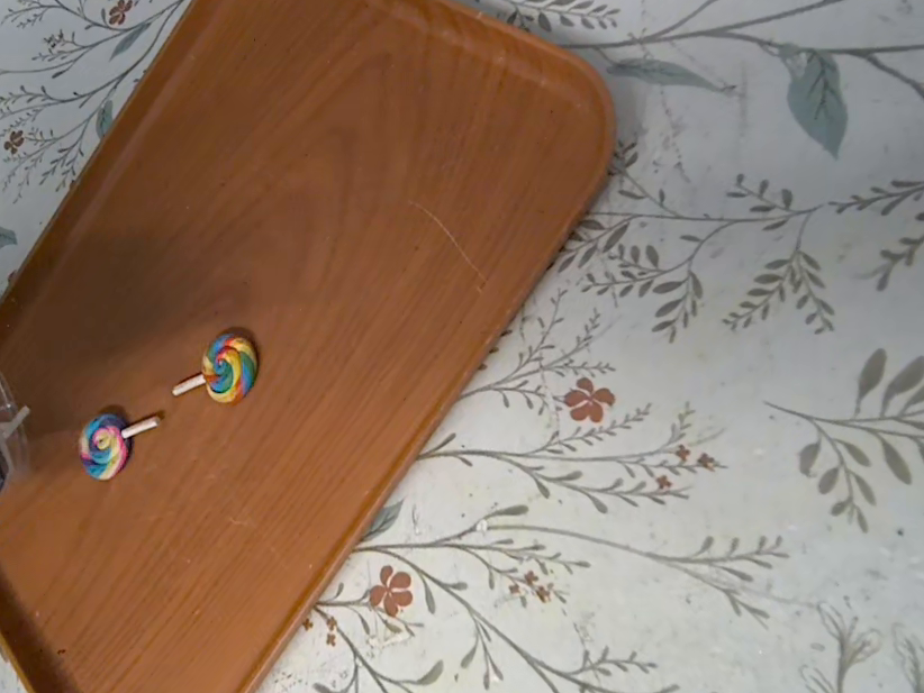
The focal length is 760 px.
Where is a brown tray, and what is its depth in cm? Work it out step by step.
Location: (340, 182)
Edge pixels: (19, 671), (454, 5)
Apparent span = sqrt((454 - 19)**2 + (671 - 5)**2) = 795 px
Real span ~ 30.7 cm
Depth = focal length * real span / apparent span = 760 * 30.7 / 795 = 29.3 cm
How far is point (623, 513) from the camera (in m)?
0.23
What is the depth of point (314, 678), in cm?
26.6
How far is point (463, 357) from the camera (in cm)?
26.5
